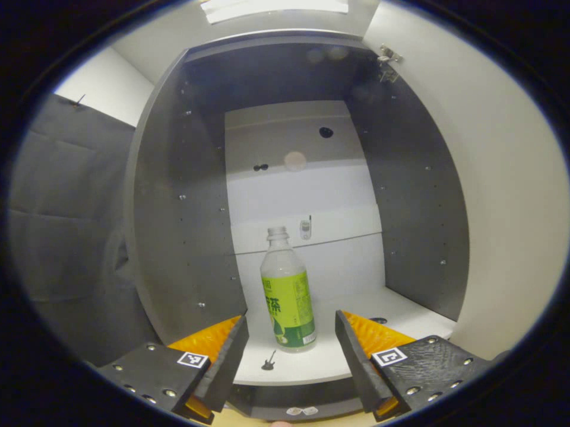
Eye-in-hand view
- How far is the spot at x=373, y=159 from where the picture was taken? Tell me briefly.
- Looks like 428 millimetres.
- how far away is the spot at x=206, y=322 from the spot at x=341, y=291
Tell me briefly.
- Estimated: 345 millimetres.
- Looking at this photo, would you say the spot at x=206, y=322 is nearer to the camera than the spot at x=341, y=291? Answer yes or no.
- yes
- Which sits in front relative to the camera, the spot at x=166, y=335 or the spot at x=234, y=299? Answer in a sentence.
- That would be the spot at x=166, y=335.
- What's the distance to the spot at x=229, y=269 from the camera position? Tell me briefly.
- 388 millimetres.
